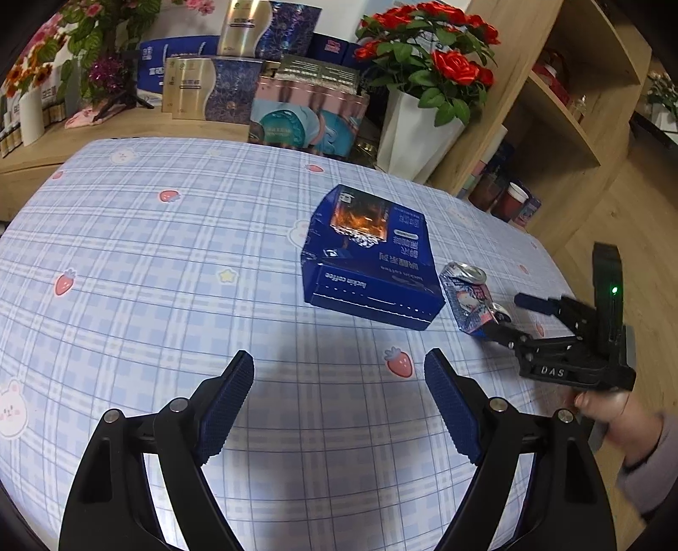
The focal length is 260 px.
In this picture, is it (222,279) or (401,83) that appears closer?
(222,279)

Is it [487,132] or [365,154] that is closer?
[487,132]

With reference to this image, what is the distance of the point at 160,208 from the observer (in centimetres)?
23.2

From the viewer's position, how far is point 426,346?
232 mm

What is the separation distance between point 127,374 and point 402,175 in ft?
1.806

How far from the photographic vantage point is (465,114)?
31.9 centimetres

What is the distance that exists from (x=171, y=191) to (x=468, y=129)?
55.6 cm

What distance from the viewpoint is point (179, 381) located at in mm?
144

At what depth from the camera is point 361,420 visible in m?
0.170

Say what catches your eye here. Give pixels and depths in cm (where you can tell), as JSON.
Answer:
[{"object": "dark blue coffee box", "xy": [369, 259]}, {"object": "can", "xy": [470, 297], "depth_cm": 28.5}]

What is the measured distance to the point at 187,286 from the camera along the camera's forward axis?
0.191 m

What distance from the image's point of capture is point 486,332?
0.782 feet

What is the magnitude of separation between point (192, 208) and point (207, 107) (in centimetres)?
40.7

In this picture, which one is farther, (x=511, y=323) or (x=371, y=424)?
(x=511, y=323)

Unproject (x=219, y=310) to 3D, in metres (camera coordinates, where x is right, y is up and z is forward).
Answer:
(-0.092, -0.022, 0.189)

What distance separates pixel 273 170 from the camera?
13.51 inches

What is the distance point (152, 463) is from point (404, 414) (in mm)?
187

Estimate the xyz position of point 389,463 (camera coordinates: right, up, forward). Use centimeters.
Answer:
(3.8, -13.1, 15.3)
